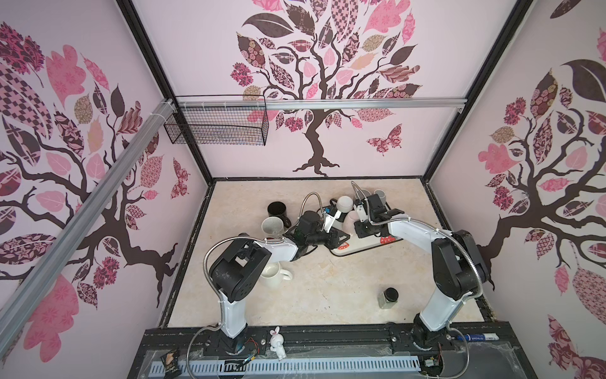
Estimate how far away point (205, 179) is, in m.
1.214
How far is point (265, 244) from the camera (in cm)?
56.6
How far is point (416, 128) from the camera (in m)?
1.086
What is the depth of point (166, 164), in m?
0.867
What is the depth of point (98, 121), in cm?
61.3
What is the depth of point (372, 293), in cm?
86.2
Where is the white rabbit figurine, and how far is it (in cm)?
(277, 338), 73.6 cm
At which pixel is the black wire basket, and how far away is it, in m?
(206, 119), 0.962 m
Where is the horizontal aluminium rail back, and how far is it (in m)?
(310, 103), 0.945 m
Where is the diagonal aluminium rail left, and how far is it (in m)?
(166, 109), 0.845 m
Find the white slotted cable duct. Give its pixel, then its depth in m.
(407, 363), 0.721 m
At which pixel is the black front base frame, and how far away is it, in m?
(467, 350), 0.730 m
